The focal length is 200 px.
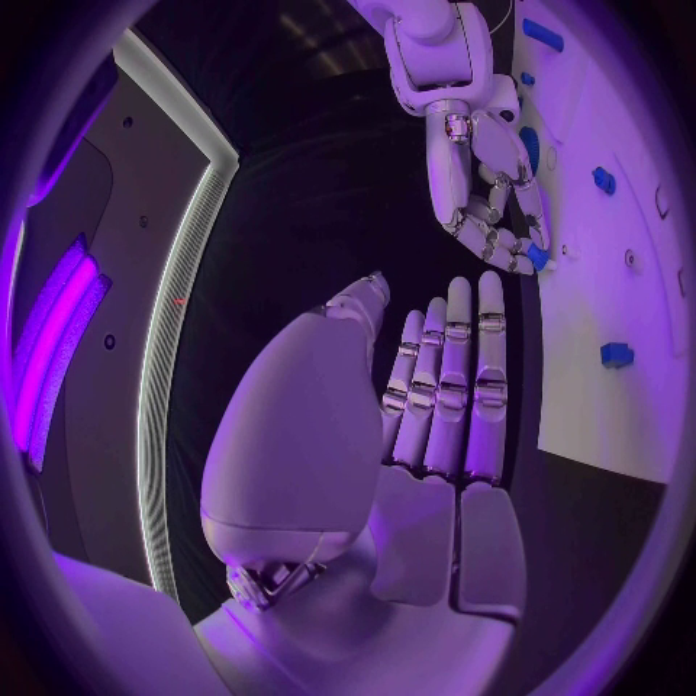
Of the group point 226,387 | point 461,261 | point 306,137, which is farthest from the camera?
point 306,137

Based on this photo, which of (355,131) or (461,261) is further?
(355,131)

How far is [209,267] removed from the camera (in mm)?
1039

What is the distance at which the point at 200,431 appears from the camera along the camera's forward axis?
2.694 ft

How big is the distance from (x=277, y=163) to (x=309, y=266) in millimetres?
822

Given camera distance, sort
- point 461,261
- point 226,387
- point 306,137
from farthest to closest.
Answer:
point 306,137 → point 226,387 → point 461,261

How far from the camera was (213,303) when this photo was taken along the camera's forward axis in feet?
3.11

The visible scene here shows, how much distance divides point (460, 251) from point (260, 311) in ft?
2.74

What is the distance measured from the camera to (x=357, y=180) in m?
0.80

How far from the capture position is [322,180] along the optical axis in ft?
2.86

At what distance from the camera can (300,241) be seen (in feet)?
2.71

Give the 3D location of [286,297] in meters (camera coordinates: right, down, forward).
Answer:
(-0.270, -0.169, 0.791)

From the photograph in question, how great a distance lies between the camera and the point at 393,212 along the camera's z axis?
28.14 inches

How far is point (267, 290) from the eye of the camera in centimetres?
83.2

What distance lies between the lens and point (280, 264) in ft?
2.74

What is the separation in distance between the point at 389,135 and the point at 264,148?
101.4 centimetres

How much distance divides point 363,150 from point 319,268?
2.015 feet

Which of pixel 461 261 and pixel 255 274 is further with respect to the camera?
pixel 255 274

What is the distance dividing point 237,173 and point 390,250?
1.48 metres

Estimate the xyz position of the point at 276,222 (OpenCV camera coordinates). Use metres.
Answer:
(-0.389, -0.524, 0.907)

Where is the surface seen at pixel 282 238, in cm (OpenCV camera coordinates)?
(-33.4, -42.6, 86.9)

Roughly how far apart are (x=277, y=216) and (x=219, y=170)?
2.969ft
